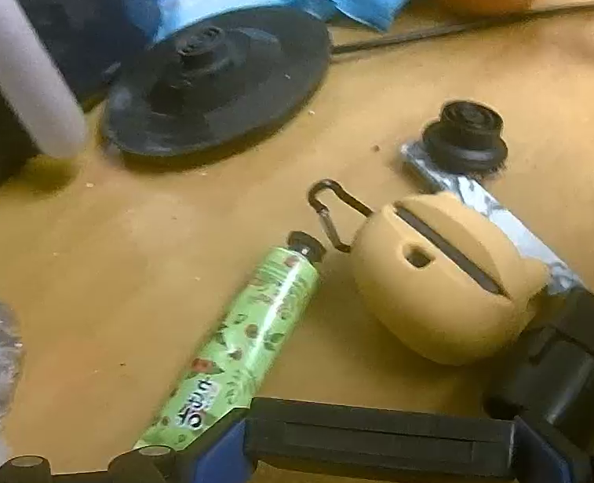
Give me the range from the camera to the green tube at (x=241, y=346). Measure in inches. 9
So how far away from us is point (x=255, y=221) in this picture in inches? 11
What is the range offset of the tan case at (x=445, y=287) behind the black cube-shaped block at (x=579, y=370) in inches? 1
